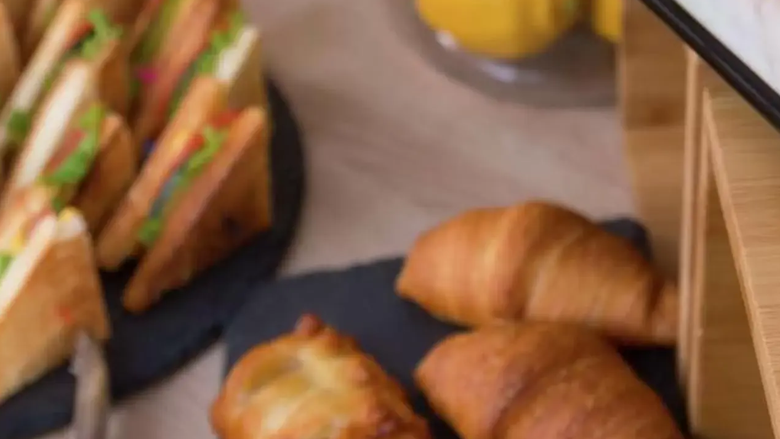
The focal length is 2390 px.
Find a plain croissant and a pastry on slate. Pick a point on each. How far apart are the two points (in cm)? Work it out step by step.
Plain croissant: pixel (537, 276), depth: about 96.1 cm
Pastry on slate: pixel (558, 407), depth: about 89.9 cm
Gap in the image plane: about 4.4 cm
Depth gap = 96.1 - 89.9 = 6.2 cm
Distance = sqrt(gap in the image plane^2 + depth gap^2) = sqrt(4.4^2 + 6.2^2) = 7.6 cm
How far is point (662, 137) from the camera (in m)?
1.075
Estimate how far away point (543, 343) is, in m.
0.916
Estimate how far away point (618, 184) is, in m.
1.081
